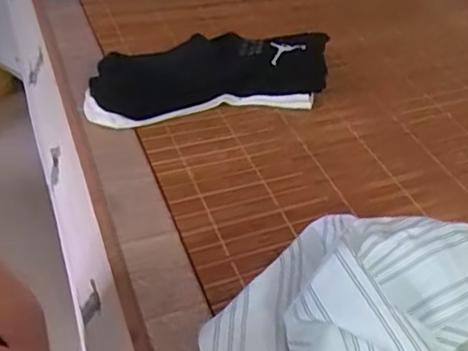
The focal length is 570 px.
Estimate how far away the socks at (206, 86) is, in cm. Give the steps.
Opposite edges: (85, 90), (326, 64)
Real size ≈ 27.2 cm
Size in pixels = √((326 - 85)² + (90 - 64)²) = 242 px
Distance = focal length · real size / size in pixels = 570 · 27.2 / 242 = 64.1 cm
